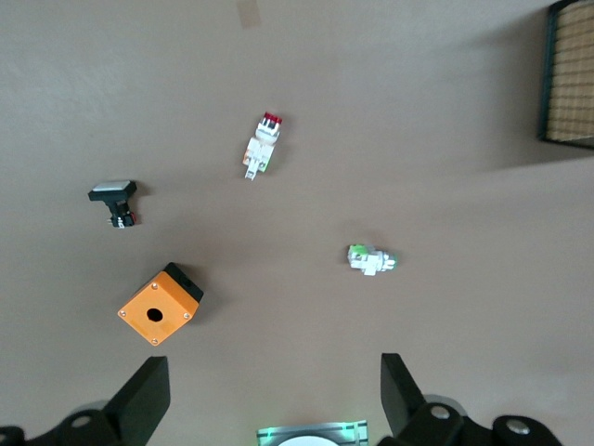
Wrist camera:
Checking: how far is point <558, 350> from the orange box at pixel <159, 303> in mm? around 620 mm
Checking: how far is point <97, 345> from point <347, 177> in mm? around 475 mm
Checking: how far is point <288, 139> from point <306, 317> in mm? around 269 mm
